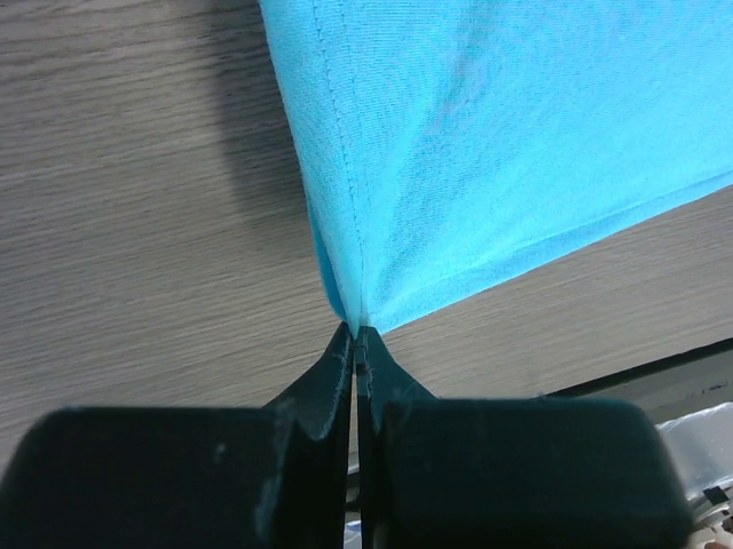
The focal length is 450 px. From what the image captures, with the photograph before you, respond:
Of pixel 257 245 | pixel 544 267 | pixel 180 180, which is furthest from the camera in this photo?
pixel 544 267

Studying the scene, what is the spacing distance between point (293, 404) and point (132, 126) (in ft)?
0.293

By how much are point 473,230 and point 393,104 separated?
59 millimetres

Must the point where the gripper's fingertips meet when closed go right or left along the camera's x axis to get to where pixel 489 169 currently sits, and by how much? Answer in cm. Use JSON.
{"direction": "right", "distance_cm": 4.5}

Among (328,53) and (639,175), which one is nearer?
(328,53)

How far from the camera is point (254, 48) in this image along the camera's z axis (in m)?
0.114

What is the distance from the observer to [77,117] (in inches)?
4.50

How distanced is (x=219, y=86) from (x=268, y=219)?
0.150 feet

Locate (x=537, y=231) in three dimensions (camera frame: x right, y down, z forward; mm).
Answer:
(68, -18, 180)

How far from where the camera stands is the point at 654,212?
0.651 feet

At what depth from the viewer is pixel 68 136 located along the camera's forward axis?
117 millimetres

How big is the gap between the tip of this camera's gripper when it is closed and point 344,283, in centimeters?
1.7

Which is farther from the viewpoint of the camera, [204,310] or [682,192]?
[682,192]

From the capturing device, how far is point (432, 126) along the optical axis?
5.33 inches

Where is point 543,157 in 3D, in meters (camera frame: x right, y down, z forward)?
(0.061, -0.042, 0.156)

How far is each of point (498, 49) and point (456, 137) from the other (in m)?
0.027

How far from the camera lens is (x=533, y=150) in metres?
0.153

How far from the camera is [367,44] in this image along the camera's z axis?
0.117 metres

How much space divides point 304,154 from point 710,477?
820mm

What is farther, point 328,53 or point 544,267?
point 544,267

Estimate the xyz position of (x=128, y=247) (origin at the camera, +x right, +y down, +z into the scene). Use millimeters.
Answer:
(-77, -10, 145)

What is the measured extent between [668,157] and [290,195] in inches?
5.83

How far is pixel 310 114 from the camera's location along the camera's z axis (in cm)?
12.4

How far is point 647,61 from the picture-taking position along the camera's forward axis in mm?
143

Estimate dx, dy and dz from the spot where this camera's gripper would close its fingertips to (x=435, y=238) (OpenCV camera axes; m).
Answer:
(0.028, -0.032, 0.011)

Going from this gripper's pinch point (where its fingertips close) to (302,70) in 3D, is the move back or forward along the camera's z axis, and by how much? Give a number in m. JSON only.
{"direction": "back", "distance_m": 0.032}

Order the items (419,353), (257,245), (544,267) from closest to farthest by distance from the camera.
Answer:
1. (257,245)
2. (544,267)
3. (419,353)
